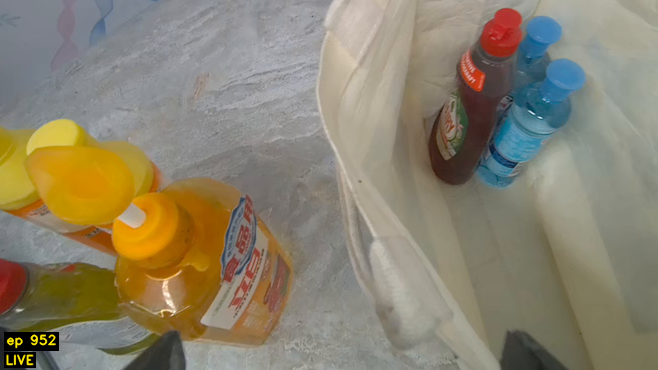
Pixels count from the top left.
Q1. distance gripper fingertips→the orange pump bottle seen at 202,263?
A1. about 131 mm

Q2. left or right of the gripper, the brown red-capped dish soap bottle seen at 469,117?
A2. right

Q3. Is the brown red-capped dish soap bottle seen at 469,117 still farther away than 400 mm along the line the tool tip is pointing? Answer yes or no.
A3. no

